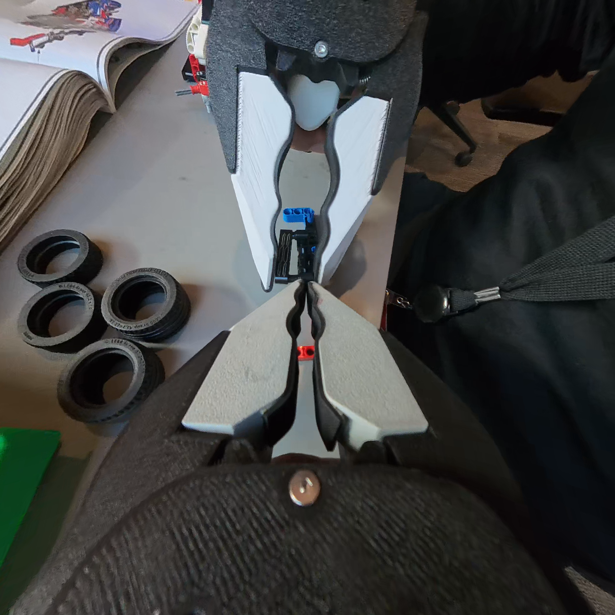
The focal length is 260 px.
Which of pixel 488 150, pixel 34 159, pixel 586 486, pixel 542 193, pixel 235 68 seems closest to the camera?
pixel 235 68

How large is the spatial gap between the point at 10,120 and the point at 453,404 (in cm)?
31.9

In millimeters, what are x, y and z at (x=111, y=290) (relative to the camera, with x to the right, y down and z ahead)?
(-115, -10, 152)

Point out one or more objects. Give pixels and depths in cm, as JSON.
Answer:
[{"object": "open instruction booklet", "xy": [50, 110], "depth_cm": 19.6}]

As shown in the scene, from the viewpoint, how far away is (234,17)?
4.18 inches

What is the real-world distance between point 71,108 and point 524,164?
13.79 inches

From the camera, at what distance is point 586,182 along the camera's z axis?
0.141 meters

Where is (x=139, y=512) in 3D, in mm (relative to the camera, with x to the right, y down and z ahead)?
(-30, 37, 47)

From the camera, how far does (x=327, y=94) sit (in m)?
0.138

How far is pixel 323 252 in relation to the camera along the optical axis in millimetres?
142

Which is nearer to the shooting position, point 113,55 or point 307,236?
point 307,236

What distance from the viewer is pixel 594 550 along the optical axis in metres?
0.154

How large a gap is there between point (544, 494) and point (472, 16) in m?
0.344

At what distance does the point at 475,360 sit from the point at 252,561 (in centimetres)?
18.5

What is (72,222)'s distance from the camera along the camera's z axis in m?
0.197

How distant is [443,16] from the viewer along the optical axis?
0.651 ft

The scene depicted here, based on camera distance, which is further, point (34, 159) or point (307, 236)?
point (34, 159)

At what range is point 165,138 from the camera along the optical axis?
240 millimetres
